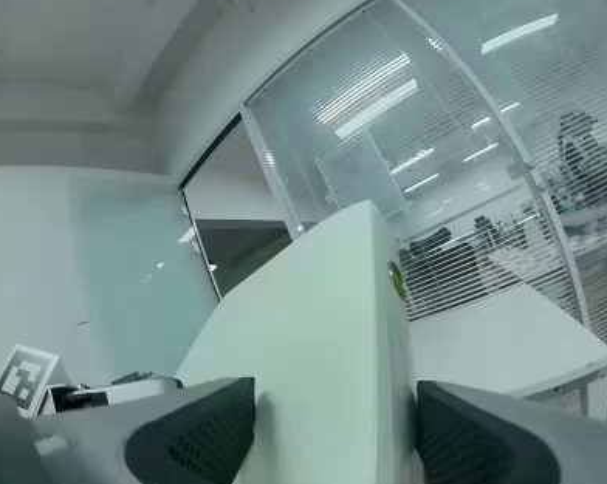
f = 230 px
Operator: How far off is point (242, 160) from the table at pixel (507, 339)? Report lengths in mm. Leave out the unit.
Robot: 2782
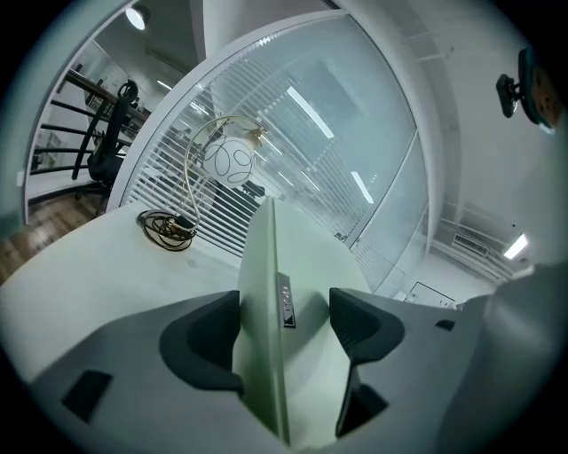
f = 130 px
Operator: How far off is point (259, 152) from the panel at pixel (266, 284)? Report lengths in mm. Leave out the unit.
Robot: 466
